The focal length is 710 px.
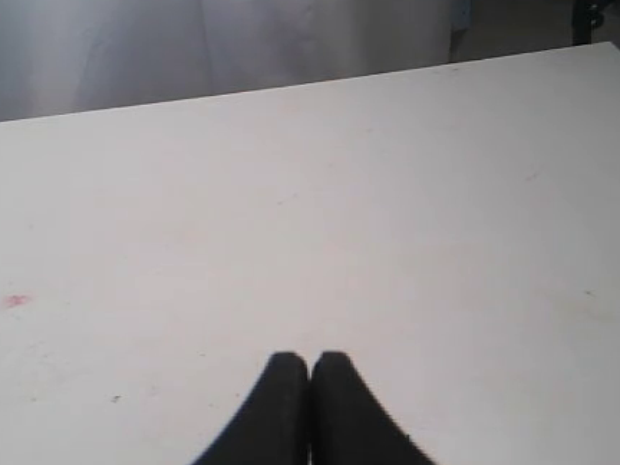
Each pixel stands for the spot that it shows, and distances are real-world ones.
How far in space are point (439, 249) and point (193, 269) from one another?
158mm

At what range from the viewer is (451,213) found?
1.551ft

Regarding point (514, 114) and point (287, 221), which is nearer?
point (287, 221)

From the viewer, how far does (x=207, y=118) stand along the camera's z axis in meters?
0.644

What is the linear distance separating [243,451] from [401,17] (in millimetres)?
800

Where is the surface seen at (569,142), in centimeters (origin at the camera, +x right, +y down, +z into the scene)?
(19.1, -6.6, 53.1)

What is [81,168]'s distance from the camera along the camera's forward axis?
590mm

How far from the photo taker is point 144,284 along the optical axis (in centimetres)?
44.6

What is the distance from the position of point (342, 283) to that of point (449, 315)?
6.8 cm

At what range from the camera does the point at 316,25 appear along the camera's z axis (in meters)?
0.805

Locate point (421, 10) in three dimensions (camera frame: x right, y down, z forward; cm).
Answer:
(12.8, -25.6, 82.9)

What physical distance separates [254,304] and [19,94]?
1.904 ft

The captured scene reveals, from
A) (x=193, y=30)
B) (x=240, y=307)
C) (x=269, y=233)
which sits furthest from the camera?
(x=193, y=30)

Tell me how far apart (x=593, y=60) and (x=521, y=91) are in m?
0.086

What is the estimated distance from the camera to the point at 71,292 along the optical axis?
1.472ft

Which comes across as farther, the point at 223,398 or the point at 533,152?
the point at 533,152

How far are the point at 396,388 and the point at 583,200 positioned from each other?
0.203 m

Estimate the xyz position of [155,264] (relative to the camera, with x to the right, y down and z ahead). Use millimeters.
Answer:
(-102, 21, 464)

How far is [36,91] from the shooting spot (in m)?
0.854

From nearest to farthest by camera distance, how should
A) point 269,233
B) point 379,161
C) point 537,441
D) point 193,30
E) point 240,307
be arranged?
1. point 537,441
2. point 240,307
3. point 269,233
4. point 379,161
5. point 193,30

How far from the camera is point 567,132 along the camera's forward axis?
0.543 m

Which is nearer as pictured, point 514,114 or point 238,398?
point 238,398

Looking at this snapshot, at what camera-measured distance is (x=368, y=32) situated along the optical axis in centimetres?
82.7
